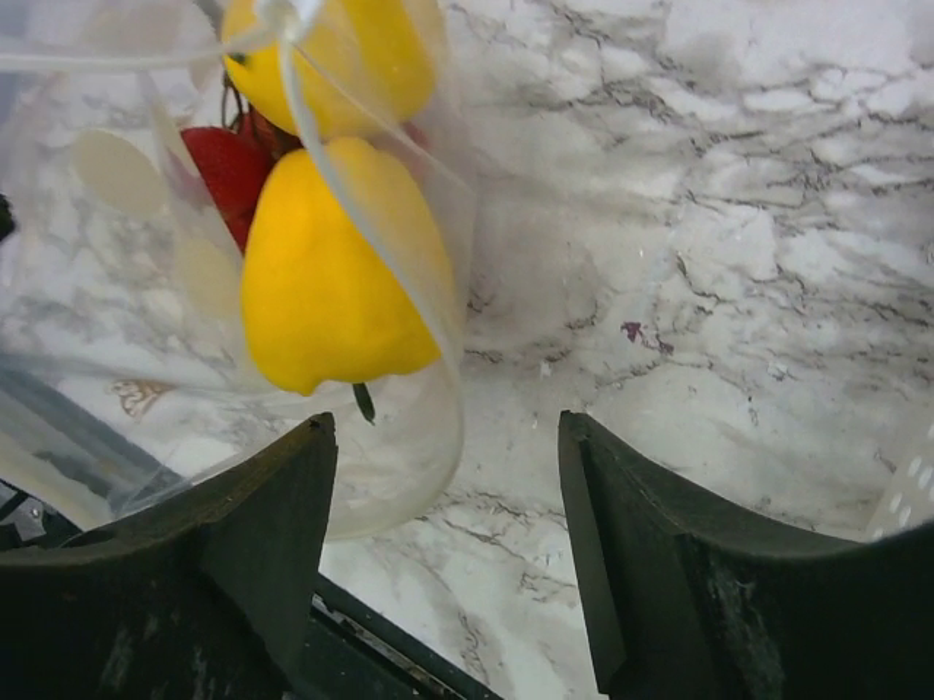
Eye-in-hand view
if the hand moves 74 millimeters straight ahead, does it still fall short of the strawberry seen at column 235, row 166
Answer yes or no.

yes

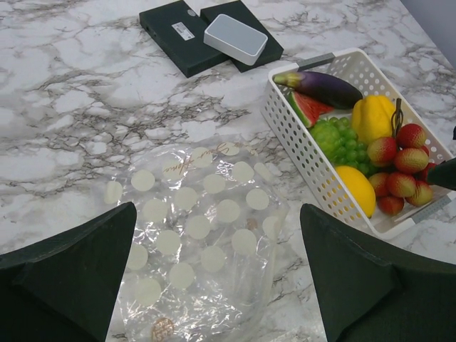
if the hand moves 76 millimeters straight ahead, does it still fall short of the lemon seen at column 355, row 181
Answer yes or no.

yes

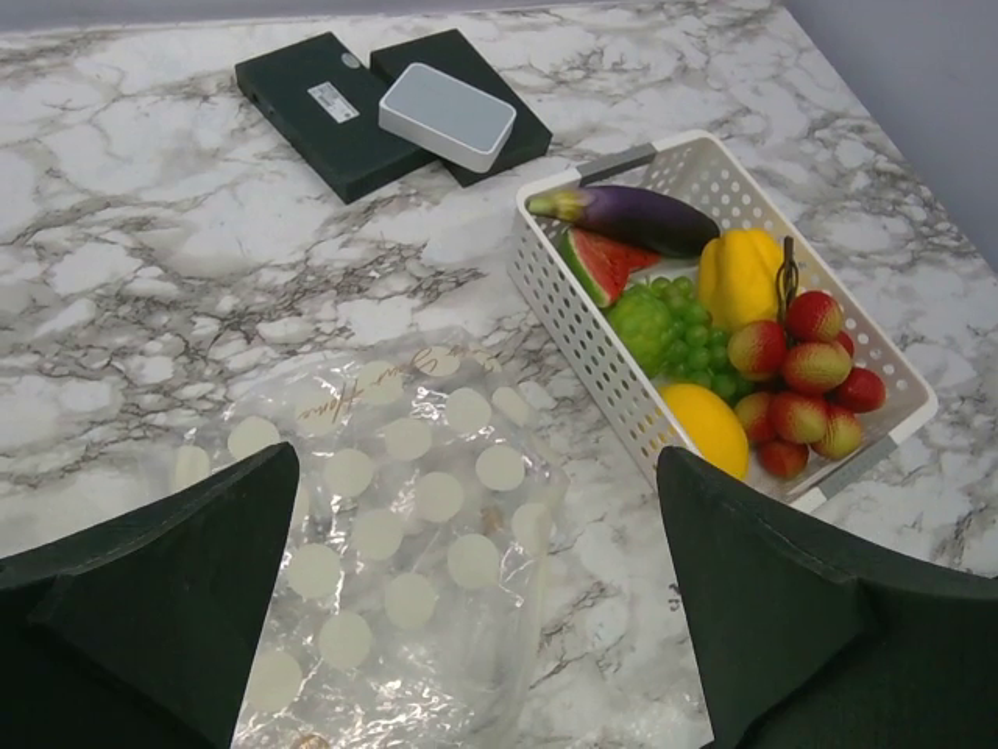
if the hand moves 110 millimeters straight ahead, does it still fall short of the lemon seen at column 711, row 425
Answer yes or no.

yes

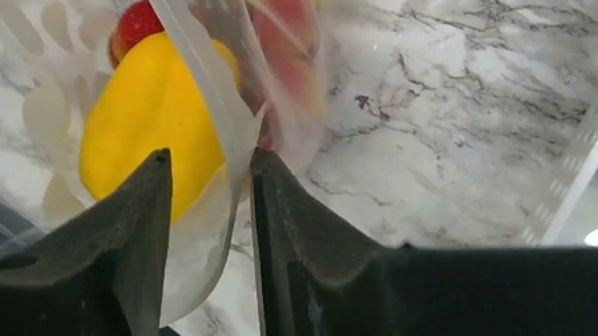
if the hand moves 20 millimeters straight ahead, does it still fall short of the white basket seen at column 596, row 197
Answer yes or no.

yes

